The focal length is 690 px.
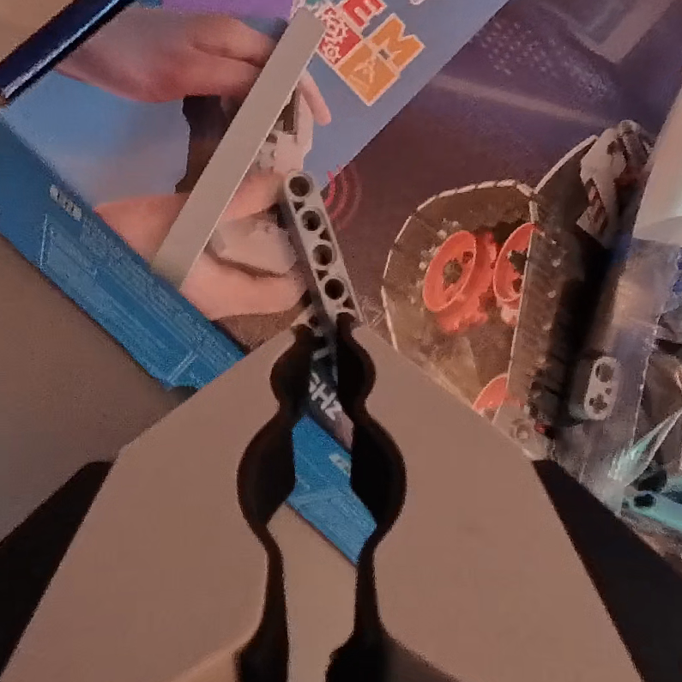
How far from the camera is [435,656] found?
2.62 inches

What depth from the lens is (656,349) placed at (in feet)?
0.543

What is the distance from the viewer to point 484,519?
0.085 meters

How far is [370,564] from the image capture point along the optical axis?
7.7 cm

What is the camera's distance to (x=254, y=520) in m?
0.087

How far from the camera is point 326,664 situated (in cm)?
20.7

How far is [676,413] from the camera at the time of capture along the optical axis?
15.6 centimetres

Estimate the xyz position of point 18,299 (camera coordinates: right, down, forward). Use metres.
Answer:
(-0.092, -0.009, 0.196)

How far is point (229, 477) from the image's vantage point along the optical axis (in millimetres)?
90

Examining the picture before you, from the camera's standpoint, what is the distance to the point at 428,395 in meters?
0.109
